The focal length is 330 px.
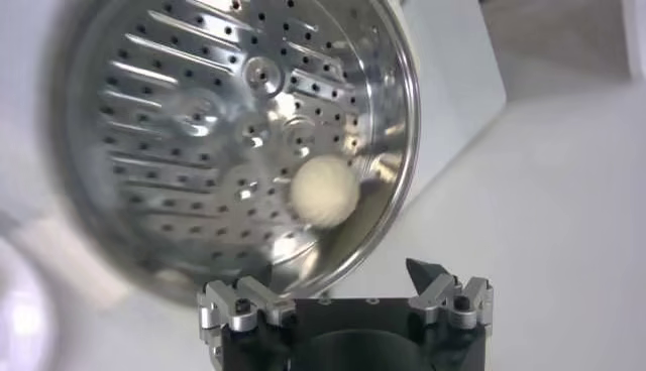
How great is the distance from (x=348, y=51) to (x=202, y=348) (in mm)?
455

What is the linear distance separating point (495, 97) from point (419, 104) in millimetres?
483

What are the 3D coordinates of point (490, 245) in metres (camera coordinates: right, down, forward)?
(0.242, 0.079, 0.488)

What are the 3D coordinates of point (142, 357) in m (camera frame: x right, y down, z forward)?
(-0.250, 0.227, 0.450)

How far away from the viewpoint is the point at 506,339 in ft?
1.250

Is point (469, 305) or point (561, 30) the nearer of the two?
point (469, 305)

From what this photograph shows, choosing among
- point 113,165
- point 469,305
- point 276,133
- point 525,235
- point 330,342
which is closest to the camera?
point 330,342

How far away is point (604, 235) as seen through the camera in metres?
0.416

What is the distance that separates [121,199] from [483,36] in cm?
70.3

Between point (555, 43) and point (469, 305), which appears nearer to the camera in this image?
point (469, 305)

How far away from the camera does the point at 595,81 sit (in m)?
0.648

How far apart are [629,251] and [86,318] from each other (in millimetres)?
662

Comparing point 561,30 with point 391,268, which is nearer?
point 391,268

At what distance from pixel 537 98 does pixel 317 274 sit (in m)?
0.663

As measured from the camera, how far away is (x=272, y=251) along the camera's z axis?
35.0 centimetres

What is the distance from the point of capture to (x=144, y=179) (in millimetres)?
283

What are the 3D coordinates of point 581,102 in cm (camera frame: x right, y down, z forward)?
(48.6, -16.9, 62.3)

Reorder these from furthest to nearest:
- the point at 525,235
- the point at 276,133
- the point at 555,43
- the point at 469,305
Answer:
the point at 555,43
the point at 525,235
the point at 276,133
the point at 469,305

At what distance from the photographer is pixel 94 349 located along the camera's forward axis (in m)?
0.420

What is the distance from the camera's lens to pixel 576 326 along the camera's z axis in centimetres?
35.6

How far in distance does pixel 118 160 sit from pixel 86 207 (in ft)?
0.159

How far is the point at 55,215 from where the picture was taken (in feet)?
0.715

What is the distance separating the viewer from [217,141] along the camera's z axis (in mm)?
308
